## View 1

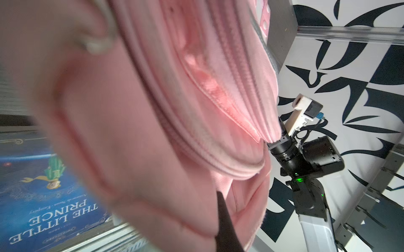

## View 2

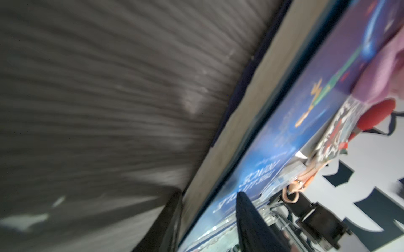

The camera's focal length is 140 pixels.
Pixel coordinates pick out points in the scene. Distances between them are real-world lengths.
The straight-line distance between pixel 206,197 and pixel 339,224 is 49 cm.
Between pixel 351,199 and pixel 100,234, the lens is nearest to pixel 100,234.
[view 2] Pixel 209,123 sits 6 cm from the camera.
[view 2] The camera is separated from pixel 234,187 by 10 cm.
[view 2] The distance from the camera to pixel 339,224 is 36 cm.
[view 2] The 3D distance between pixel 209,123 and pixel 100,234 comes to 8 cm.
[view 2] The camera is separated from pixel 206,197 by 8 cm.
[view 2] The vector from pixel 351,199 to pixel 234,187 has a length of 78 cm.
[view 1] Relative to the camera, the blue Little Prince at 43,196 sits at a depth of 20 cm.
